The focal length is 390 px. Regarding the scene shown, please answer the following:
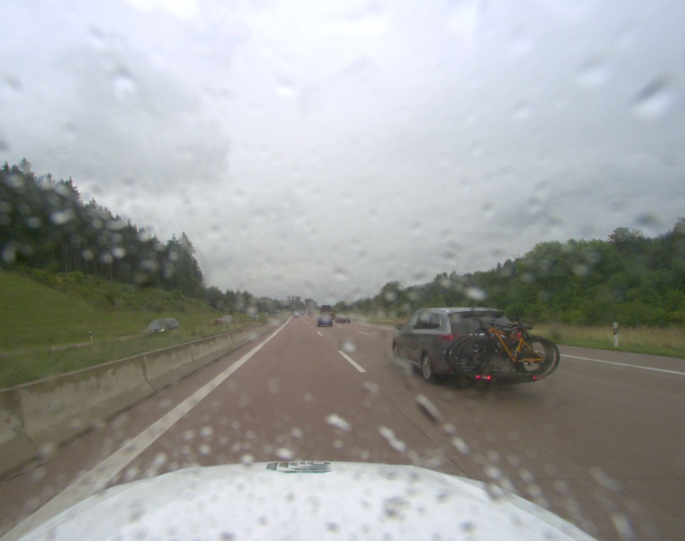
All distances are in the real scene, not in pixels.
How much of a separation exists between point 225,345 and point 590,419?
12.7 m

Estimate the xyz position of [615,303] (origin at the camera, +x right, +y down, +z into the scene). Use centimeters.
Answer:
(2142, 289, 3446)

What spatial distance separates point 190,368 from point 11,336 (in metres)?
35.2

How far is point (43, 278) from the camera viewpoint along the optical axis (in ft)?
192

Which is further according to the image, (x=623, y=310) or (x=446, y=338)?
(x=623, y=310)

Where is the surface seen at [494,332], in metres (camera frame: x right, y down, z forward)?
(2.30, 0.98, 6.43)

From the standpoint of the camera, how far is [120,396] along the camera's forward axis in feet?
19.2

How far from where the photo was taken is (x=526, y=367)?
606cm

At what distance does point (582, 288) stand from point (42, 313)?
61.2 metres

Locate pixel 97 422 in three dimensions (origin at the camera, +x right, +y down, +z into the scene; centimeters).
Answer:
(-345, 210, 495)

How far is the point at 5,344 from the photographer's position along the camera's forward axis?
99.0 feet

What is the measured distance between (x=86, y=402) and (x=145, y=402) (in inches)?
57.4

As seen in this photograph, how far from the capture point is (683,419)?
5865 mm

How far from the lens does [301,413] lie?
589 centimetres

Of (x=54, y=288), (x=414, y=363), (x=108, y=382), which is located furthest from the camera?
(x=54, y=288)

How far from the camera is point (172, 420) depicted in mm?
5341

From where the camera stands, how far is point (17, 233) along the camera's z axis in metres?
68.0

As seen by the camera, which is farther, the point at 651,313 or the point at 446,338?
the point at 651,313

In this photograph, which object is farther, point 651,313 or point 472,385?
point 651,313

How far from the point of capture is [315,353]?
1505cm

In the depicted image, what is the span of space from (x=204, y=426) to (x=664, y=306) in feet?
124

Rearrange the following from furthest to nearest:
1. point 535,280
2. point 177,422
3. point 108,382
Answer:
point 535,280 → point 108,382 → point 177,422

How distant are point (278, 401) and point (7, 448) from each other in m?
4.05
